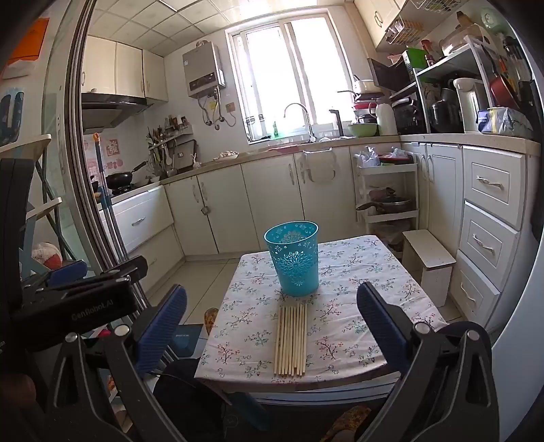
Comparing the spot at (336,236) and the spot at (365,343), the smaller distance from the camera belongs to the spot at (365,343).
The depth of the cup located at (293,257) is 45 cm.
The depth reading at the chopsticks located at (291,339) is 37 cm.
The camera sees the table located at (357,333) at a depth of 34 cm.
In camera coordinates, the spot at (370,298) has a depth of 10 cm.
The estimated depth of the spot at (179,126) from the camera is 177 cm.
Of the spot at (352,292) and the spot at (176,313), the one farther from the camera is the spot at (352,292).
